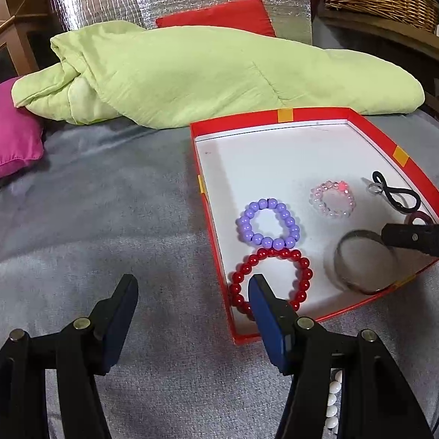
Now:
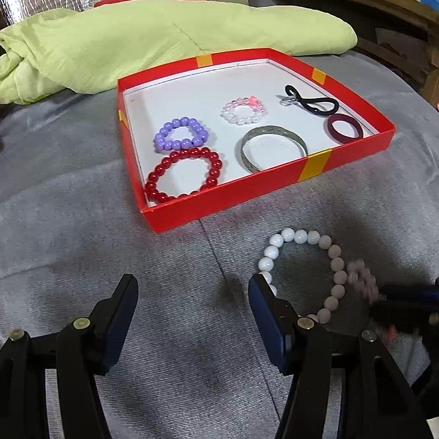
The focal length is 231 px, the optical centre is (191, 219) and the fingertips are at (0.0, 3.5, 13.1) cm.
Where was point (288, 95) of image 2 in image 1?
[375, 182]
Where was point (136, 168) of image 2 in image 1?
[217, 258]
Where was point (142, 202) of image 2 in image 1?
[226, 310]
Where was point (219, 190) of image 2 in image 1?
[311, 312]
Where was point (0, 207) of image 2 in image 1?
[44, 254]
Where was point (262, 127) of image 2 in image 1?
[355, 231]
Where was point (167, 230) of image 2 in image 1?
[249, 342]
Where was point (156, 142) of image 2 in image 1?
[241, 227]
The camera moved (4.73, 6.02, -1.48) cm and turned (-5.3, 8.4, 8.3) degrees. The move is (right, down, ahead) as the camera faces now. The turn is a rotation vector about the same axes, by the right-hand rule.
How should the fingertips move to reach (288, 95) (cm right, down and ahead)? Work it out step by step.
In image 1: (375, 182)
Lens distortion: too large to triangulate
Depth by eye ≈ 23.0 cm
Right of the camera ≈ 11.7 cm
Down from the camera ≈ -14.9 cm
From the fingertips = (right, down, depth) - fingertips = (11.7, -14.9, 23.0) - (0.0, 3.5, 13.1) = (11.7, -18.4, 9.9) cm
Between the fingers? no
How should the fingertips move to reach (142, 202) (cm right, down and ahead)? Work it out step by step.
In image 1: (226, 310)
Lens distortion: too large to triangulate
Depth by eye ≈ 15.4 cm
Right of the camera = (x - centre x) · depth / focal length = (142 - 191) · 15.4 / 231 = -3.3 cm
Down from the camera = (y - centre y) · depth / focal length = (202 - 219) · 15.4 / 231 = -1.1 cm
From the fingertips = (right, down, depth) - fingertips = (-3.3, -1.1, 15.4) - (0.0, 3.5, 13.1) = (-3.3, -4.6, 2.3) cm
Between the fingers? no
